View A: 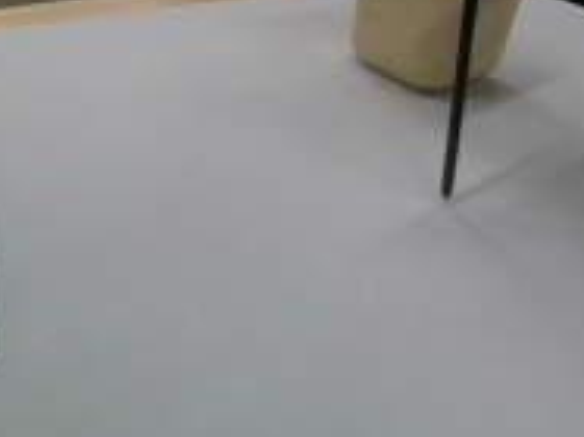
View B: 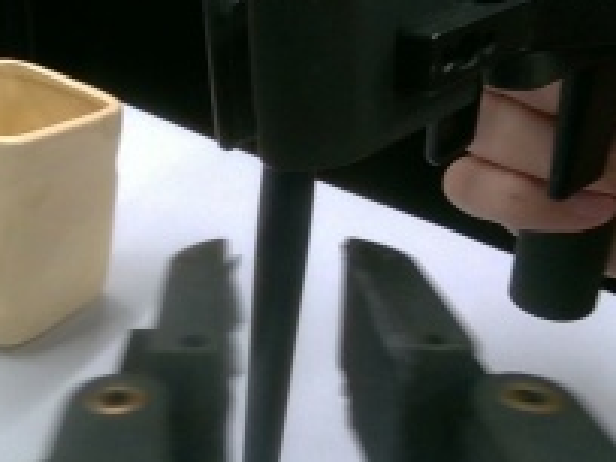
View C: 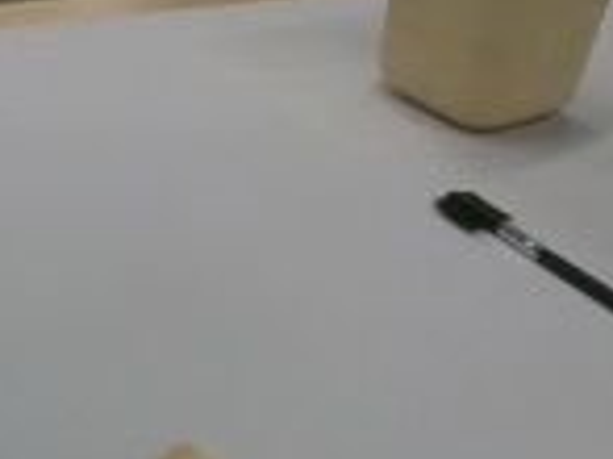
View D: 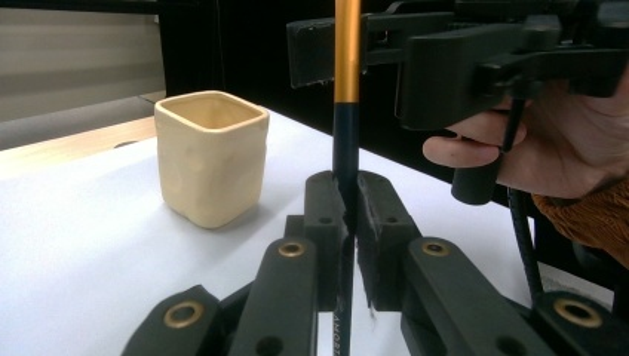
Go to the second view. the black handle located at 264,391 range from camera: 10 cm
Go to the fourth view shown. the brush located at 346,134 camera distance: 9 cm
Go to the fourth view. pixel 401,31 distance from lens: 15 cm
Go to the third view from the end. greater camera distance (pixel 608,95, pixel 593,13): pixel 608,95
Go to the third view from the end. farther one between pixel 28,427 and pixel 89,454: pixel 28,427
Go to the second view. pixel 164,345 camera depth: 8 cm
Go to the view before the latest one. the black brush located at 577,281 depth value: 34 cm
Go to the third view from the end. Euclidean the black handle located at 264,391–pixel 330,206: 41 cm
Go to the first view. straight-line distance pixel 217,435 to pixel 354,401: 5 cm
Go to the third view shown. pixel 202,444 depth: 24 cm
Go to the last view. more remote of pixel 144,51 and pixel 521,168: pixel 144,51
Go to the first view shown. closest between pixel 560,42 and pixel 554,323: pixel 554,323
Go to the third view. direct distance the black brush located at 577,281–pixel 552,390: 7 cm
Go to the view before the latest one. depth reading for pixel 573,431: 27 cm
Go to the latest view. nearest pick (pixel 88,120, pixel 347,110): pixel 347,110
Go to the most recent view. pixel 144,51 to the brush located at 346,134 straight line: 176 cm
